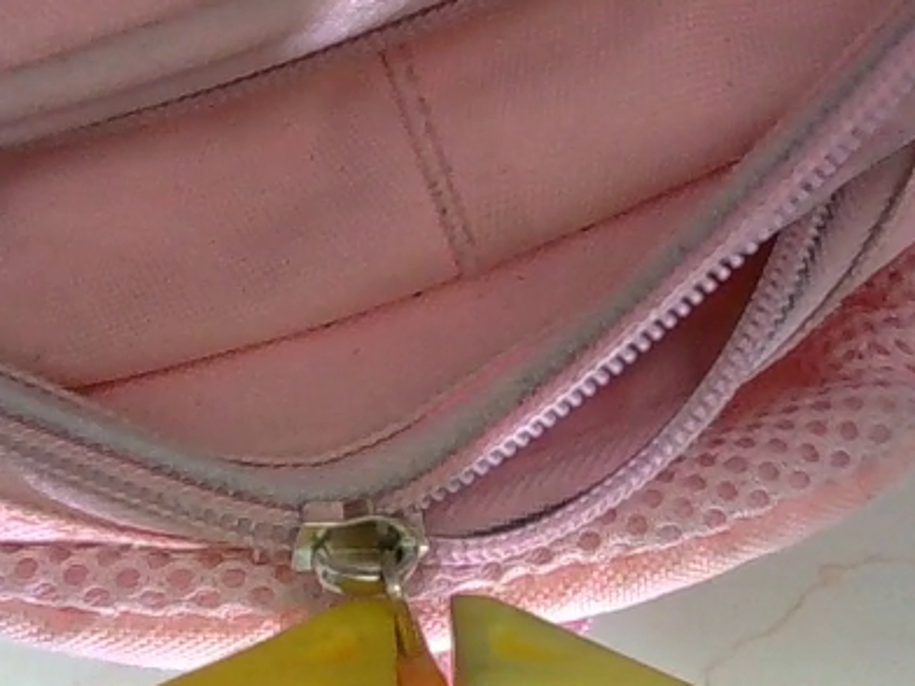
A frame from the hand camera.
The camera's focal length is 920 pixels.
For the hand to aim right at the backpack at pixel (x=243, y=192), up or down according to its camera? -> up
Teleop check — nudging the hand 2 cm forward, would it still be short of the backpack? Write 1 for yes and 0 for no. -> 1
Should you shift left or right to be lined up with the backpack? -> left
